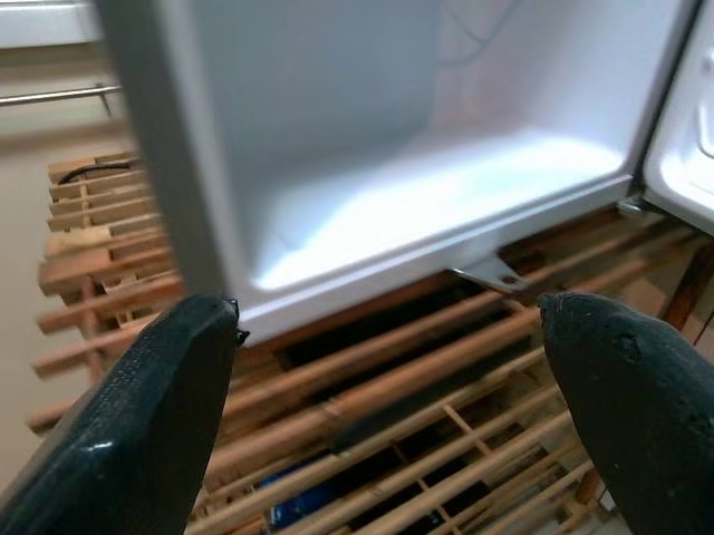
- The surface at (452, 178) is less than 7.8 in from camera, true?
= no
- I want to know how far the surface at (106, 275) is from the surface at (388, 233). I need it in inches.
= 8.9
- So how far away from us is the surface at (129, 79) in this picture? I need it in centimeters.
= 18.0
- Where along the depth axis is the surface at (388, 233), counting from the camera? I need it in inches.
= 12.3
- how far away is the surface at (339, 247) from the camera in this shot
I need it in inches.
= 11.8
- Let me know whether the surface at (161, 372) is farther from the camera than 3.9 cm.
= yes
